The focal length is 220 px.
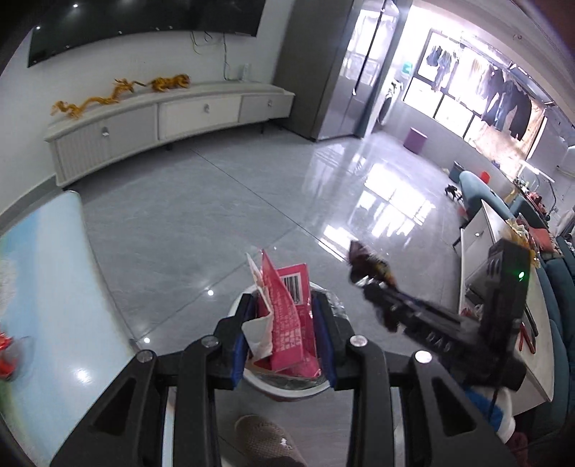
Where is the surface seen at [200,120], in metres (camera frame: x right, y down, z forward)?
(-0.522, -0.754, 1.151)

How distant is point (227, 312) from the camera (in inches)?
25.54

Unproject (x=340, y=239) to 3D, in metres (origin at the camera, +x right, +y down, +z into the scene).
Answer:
(0.260, -0.012, 1.008)

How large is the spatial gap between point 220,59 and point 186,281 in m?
1.54

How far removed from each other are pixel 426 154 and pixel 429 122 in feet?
1.90

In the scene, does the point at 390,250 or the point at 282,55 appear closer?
the point at 390,250

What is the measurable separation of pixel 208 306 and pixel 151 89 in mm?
1267

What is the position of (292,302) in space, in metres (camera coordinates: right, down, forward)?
(0.004, 0.029, 0.103)

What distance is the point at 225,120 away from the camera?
1299 mm

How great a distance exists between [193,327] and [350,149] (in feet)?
6.58

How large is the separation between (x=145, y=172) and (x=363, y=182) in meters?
1.44

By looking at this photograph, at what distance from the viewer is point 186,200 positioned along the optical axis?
37.00 inches

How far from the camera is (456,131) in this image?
2.49 m

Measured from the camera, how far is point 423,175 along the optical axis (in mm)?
2226

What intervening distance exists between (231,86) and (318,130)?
32.32 inches

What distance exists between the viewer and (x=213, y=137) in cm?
144.0

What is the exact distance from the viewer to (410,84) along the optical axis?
257.8 cm

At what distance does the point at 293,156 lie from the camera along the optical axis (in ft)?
4.91

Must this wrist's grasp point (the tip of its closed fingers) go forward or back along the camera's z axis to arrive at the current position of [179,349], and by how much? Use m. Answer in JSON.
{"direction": "forward", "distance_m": 0.396}

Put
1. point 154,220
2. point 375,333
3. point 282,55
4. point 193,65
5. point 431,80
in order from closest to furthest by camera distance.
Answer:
point 375,333, point 154,220, point 193,65, point 282,55, point 431,80

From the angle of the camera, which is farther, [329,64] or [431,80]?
[431,80]

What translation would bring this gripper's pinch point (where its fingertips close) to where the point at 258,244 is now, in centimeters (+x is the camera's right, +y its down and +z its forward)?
(-10.4, -2.7, 74.1)

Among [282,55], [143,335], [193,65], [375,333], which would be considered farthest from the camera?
[282,55]

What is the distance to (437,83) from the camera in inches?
86.49

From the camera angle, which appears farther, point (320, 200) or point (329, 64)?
point (329, 64)

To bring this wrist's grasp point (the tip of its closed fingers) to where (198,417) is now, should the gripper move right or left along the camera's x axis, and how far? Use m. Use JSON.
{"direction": "left", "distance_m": 0.022}

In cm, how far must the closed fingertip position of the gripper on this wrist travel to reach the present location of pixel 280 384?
26.5
